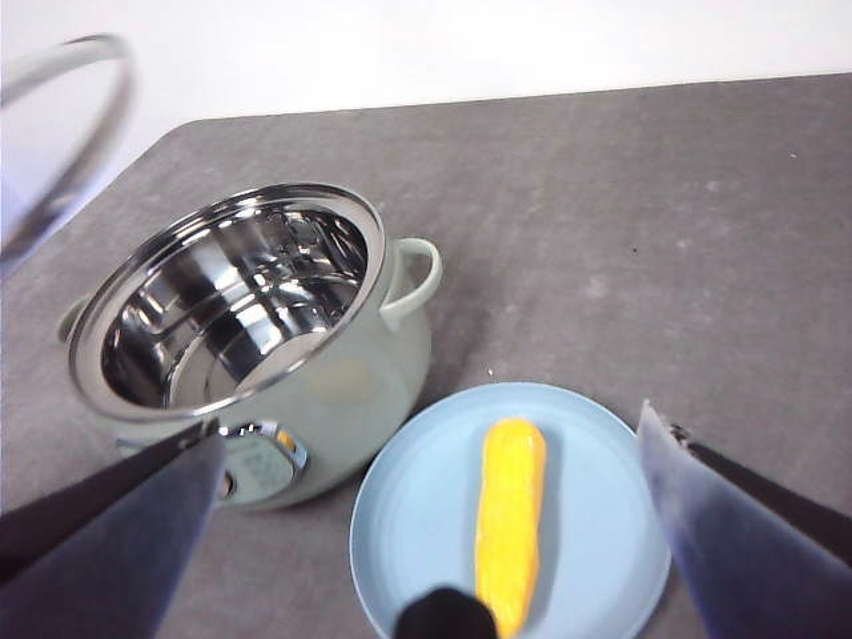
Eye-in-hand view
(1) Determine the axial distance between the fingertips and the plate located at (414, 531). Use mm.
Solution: 207mm
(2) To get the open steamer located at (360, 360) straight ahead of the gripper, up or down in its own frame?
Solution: down
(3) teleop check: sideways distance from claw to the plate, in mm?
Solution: 14mm to the left
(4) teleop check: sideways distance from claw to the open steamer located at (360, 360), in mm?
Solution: 49mm to the left
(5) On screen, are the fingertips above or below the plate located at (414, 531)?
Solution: above
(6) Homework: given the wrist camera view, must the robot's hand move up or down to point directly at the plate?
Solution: down
